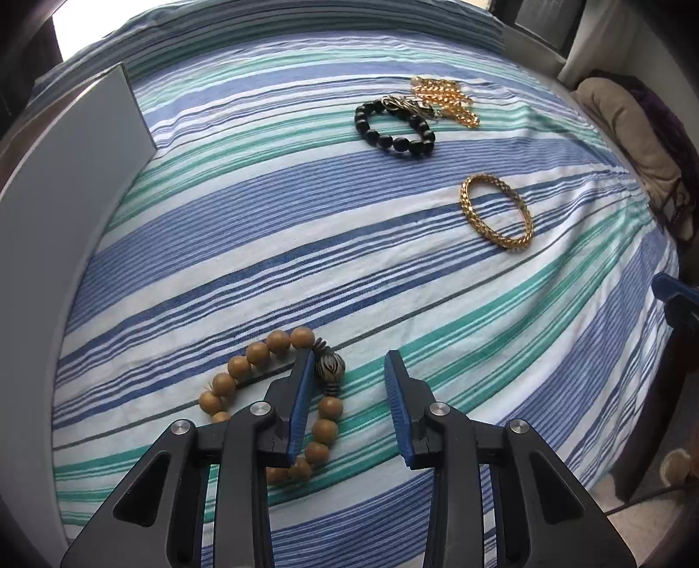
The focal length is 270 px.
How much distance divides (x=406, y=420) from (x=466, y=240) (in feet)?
0.416

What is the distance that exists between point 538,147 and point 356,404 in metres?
0.346

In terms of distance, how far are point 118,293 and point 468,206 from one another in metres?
0.242

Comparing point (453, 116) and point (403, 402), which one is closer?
point (403, 402)

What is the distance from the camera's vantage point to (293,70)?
0.245 m

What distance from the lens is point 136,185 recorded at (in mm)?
160

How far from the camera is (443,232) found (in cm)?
16.2

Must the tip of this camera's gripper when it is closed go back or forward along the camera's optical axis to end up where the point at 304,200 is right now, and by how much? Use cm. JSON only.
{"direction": "forward", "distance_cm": 3.2}

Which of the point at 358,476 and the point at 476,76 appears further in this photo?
the point at 476,76

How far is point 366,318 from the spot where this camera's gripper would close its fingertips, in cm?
2.3

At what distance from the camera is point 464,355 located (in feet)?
0.435

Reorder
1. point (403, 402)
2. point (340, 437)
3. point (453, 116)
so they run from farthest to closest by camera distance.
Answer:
point (453, 116) → point (340, 437) → point (403, 402)

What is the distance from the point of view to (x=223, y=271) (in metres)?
0.139

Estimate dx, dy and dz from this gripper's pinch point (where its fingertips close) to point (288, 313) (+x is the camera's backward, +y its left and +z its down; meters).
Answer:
(-0.004, 0.029, -0.023)

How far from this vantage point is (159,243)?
0.465 feet

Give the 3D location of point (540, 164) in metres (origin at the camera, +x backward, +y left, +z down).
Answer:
(-0.218, -0.213, -0.137)

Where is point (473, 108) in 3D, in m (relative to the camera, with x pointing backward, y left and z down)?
(-0.246, -0.152, -0.219)

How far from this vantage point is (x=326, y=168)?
0.576 ft

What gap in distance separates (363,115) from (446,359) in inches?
7.71

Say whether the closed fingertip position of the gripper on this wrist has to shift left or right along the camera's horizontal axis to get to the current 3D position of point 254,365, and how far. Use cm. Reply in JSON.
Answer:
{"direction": "left", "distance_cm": 4.4}

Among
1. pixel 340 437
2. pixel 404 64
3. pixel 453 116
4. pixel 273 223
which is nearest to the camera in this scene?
pixel 340 437

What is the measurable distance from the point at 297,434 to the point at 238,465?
0.025m

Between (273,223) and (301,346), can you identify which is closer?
(301,346)

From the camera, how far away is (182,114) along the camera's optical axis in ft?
0.655

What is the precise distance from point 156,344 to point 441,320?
0.519 feet

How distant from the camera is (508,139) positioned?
227 millimetres

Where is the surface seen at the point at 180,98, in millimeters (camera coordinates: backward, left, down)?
(-215, 199, -227)
